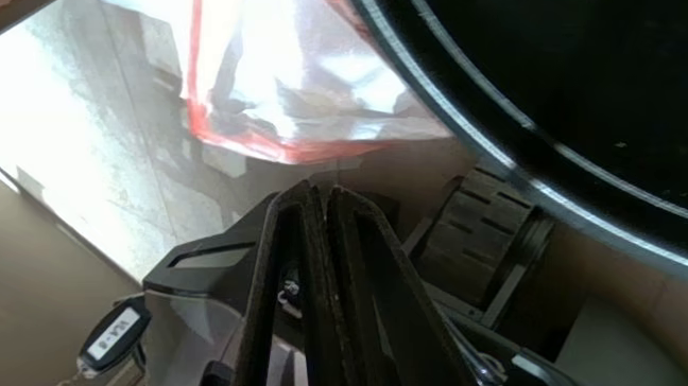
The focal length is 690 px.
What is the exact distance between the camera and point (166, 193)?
0.966 metres

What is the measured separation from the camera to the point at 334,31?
0.496 meters

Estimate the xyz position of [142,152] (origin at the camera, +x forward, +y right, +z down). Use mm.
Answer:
(930, -281, -56)

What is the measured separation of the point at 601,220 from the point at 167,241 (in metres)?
0.939

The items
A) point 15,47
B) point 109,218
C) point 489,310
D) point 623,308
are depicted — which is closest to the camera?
point 489,310

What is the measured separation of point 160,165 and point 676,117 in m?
0.789

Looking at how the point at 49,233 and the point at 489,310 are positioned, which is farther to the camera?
the point at 49,233

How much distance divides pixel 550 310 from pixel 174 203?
55.2 cm

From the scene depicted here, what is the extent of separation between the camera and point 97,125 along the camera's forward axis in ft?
3.132

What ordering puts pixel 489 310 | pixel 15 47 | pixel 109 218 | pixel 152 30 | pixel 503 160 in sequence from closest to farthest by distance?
pixel 503 160 → pixel 489 310 → pixel 152 30 → pixel 15 47 → pixel 109 218

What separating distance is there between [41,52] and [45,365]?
564 millimetres

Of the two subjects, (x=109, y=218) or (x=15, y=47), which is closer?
(x=15, y=47)

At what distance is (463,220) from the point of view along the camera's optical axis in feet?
1.629

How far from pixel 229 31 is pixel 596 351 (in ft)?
1.144

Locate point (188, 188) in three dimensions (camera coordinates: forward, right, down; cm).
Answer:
(91.6, -21.4, -0.6)

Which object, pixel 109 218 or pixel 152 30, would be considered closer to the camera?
pixel 152 30

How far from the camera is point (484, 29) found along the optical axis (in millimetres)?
220

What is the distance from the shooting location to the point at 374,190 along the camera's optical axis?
65.5cm

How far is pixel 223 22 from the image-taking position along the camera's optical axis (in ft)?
1.502

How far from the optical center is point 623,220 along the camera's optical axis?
19.8 centimetres

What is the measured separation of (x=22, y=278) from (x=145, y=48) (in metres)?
0.667

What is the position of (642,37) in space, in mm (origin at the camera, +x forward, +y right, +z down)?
(228, 93, -49)

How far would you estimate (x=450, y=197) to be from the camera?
52.6 centimetres
